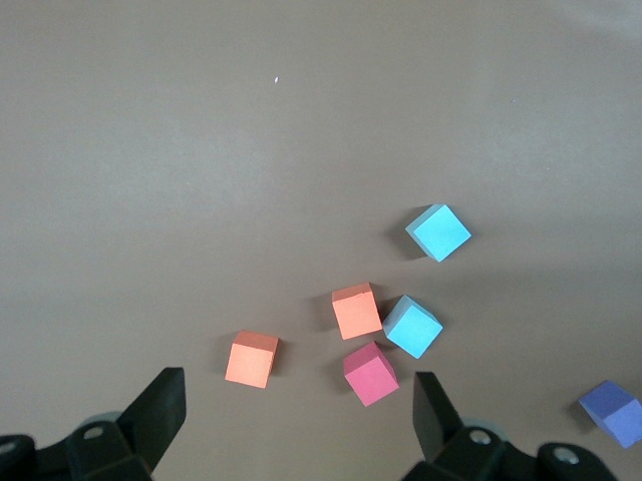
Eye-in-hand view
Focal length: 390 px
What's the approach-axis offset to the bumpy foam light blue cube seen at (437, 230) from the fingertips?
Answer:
0.387 metres.
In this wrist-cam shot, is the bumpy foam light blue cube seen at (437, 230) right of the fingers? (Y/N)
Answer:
Y.
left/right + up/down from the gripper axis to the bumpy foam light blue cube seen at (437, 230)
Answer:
0.169 metres to the right / 0.048 metres up.
